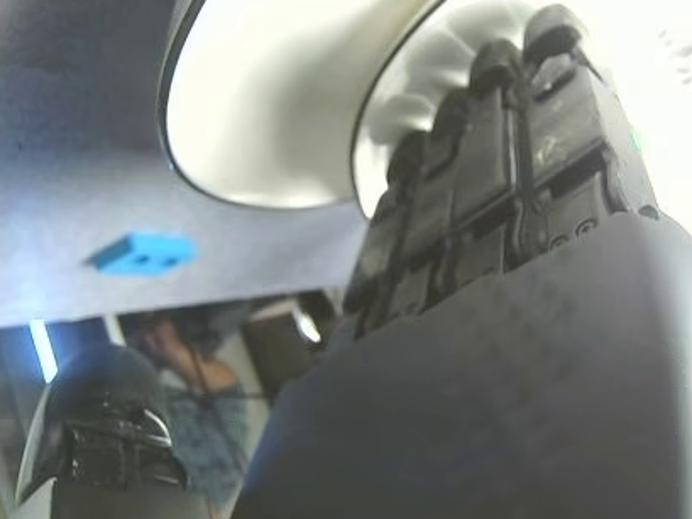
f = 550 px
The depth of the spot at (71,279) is 0.268m.
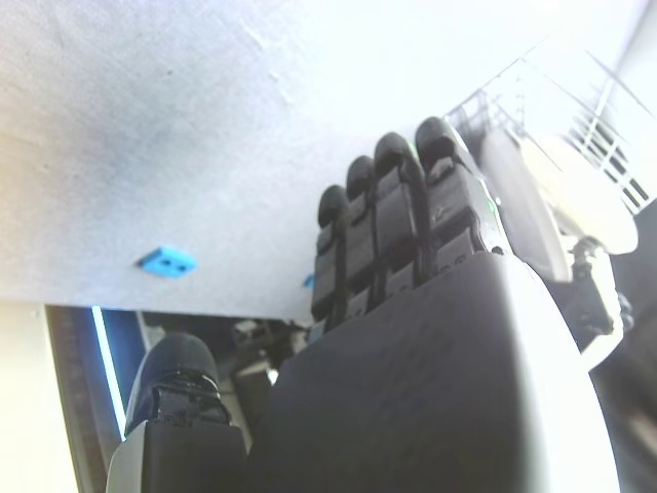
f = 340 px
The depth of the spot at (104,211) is 0.231m.
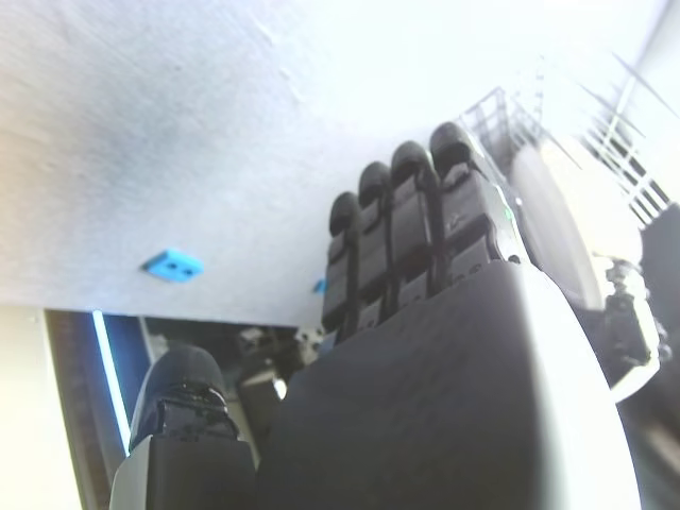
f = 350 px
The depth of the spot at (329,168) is 0.301m.
